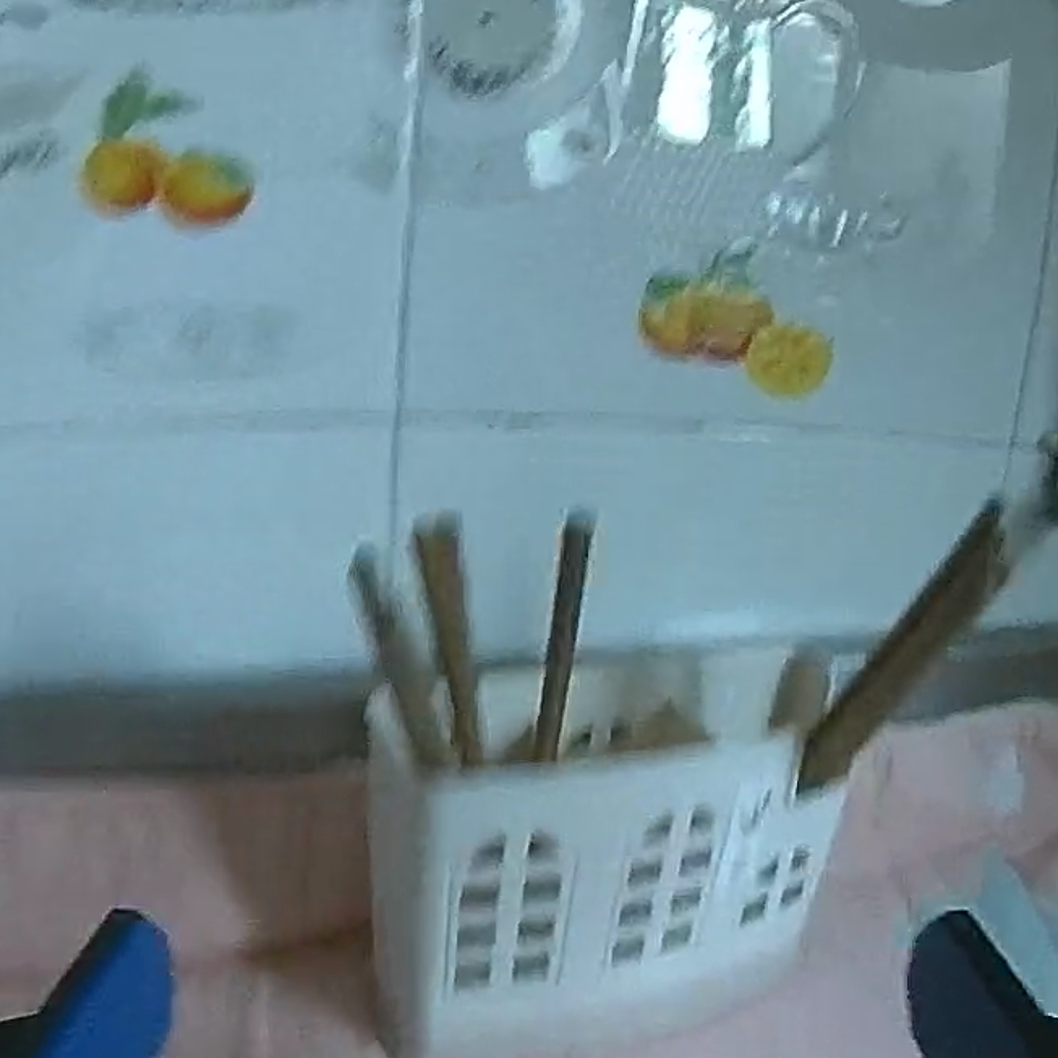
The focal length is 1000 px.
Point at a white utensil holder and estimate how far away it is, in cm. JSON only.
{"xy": [588, 900], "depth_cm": 35.3}
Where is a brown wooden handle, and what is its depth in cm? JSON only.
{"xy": [956, 592], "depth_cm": 30.0}
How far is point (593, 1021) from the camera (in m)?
0.384
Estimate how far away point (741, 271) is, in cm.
41.0
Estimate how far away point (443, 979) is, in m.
0.350
